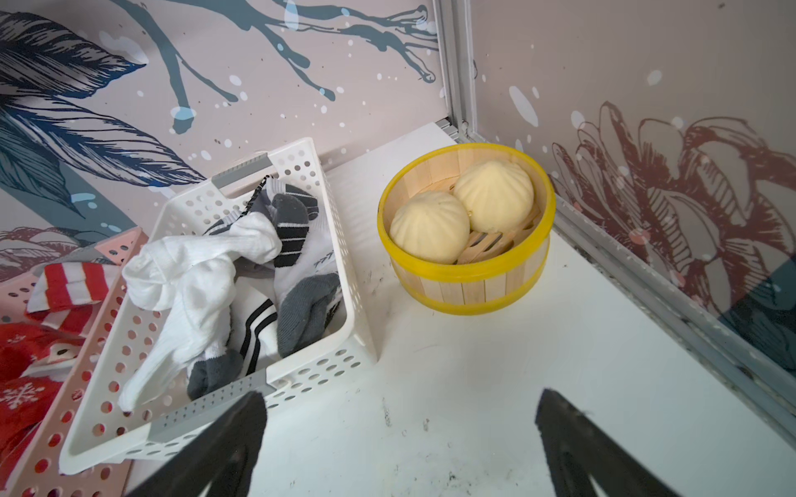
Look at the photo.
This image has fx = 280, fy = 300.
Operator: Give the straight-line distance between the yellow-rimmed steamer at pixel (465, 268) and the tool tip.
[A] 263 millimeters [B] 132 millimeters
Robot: [B]
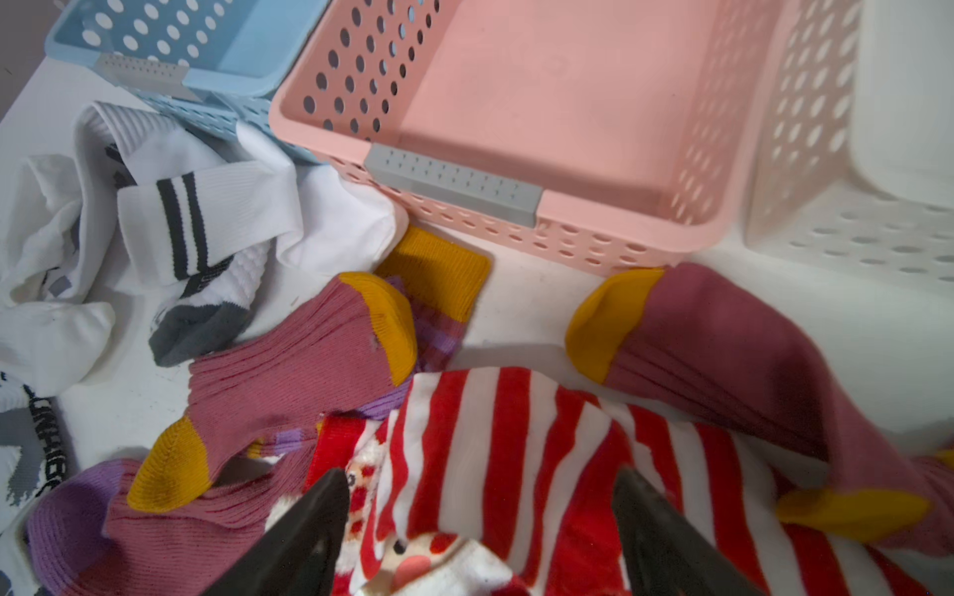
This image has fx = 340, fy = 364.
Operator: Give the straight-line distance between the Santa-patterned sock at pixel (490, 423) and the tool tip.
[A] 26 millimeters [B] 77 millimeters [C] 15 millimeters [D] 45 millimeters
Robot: [D]
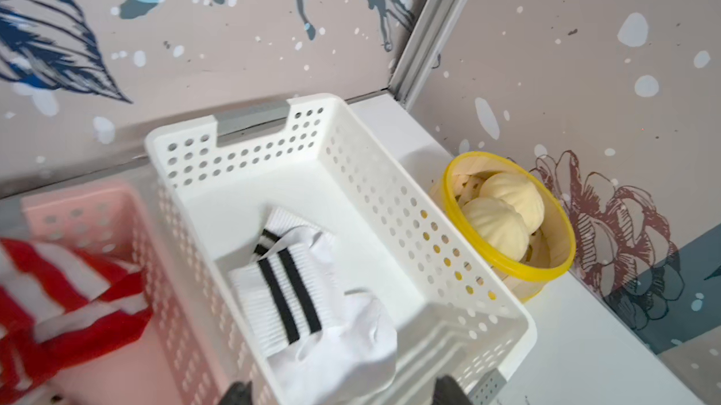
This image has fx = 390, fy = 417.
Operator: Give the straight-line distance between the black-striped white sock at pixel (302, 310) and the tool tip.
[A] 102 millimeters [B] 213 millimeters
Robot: [B]
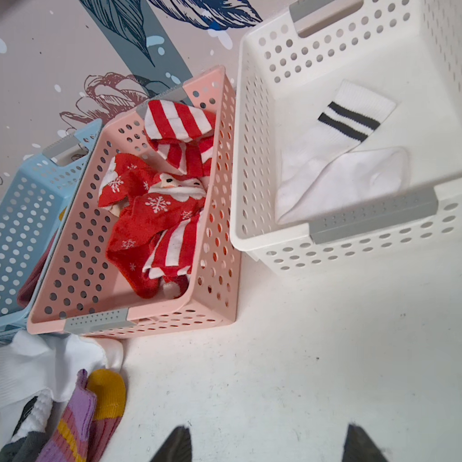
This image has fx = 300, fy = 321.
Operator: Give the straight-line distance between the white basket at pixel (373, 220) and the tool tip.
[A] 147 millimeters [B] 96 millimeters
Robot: [A]
